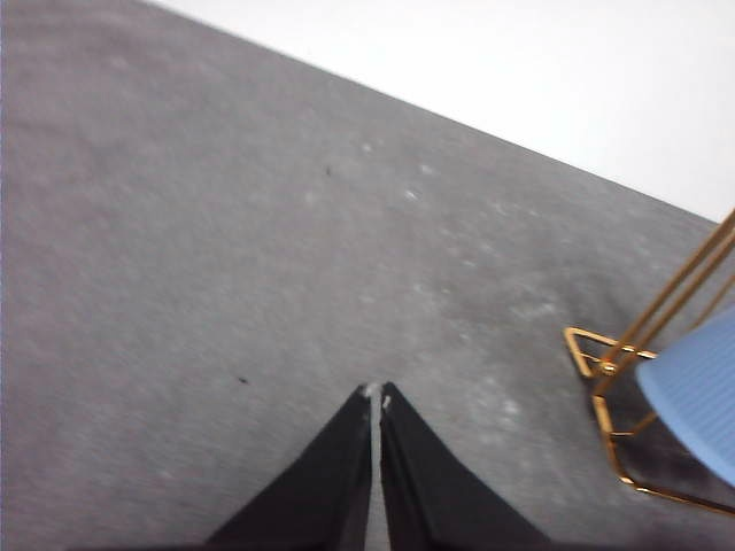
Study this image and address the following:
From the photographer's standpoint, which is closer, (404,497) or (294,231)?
(404,497)

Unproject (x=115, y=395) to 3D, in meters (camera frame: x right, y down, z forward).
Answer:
(-0.109, 0.050, 0.219)

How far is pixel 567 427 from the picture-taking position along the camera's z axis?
0.304 m

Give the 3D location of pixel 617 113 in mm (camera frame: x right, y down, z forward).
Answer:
(311, -211, 678)

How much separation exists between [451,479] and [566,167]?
702 mm

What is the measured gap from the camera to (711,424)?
246 millimetres

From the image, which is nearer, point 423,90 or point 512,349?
point 512,349

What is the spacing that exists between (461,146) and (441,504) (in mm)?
589

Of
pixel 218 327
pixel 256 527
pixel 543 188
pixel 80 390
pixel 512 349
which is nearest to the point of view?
pixel 256 527

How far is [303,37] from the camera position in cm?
64.6

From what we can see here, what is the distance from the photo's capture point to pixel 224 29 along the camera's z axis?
2.117 feet

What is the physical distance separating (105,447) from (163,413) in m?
0.025

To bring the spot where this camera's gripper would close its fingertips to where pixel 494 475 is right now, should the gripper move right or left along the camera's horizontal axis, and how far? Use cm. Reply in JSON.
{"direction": "right", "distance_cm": 5.7}

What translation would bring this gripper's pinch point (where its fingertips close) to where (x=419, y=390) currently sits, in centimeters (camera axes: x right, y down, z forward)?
(2.3, 3.3, 16.0)

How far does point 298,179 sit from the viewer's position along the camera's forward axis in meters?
0.419

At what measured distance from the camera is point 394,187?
0.471m

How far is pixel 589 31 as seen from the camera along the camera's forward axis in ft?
2.044

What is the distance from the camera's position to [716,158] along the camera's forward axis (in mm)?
705

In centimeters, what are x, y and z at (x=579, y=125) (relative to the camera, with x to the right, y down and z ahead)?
(26.7, -19.8, 69.0)

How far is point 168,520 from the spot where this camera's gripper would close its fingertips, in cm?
11.7

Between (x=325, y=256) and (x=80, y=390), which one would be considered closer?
(x=80, y=390)

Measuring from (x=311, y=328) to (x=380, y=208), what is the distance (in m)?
0.168

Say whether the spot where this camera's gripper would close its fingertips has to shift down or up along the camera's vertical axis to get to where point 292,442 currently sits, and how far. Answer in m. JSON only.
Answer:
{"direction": "down", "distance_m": 0.044}

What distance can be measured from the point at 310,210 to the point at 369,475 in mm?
297

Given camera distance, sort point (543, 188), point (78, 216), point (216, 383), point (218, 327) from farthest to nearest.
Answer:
point (543, 188) → point (78, 216) → point (218, 327) → point (216, 383)

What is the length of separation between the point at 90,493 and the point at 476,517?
0.557ft

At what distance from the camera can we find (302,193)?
40.4 cm
